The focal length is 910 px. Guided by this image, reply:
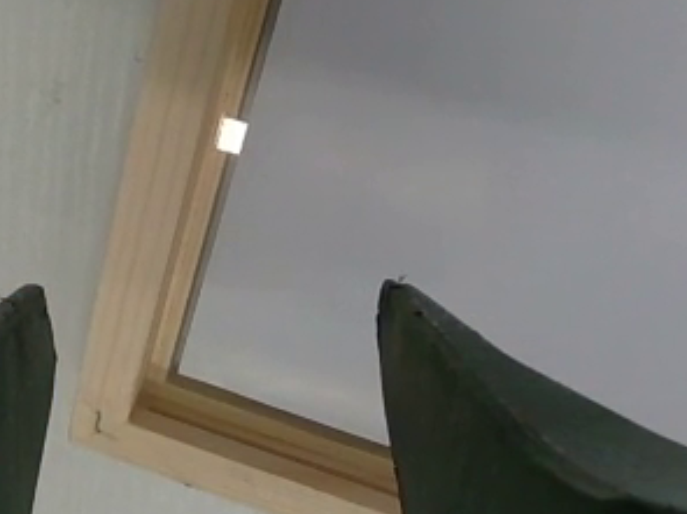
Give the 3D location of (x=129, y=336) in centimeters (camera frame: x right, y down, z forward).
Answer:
(-5.4, 2.0, 22.4)

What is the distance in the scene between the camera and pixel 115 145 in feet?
0.731

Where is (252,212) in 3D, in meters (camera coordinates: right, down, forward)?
(-0.023, -0.011, 0.221)

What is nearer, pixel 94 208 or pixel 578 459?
pixel 578 459

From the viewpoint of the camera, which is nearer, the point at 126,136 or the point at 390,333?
the point at 390,333

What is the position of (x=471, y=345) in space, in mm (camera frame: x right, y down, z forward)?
(15, 11, 116)

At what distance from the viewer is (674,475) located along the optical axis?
0.255ft

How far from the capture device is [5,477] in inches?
4.37

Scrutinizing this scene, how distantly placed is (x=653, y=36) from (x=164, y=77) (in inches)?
4.11

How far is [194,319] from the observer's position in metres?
0.234

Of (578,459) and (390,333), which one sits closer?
(578,459)

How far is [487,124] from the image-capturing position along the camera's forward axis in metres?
0.207

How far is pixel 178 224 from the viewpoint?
211mm

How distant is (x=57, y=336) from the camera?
9.84 inches

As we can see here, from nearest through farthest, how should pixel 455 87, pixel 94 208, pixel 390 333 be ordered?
pixel 390 333 → pixel 455 87 → pixel 94 208

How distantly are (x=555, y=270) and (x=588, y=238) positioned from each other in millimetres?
11

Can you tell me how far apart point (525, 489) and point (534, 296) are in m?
0.148

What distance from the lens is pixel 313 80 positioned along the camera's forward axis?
8.09 inches

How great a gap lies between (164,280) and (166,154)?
33 mm

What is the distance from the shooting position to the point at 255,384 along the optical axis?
0.798ft

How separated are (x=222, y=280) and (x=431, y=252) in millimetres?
53

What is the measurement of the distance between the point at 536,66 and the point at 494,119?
1.5 cm

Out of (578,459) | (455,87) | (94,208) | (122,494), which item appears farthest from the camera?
(122,494)
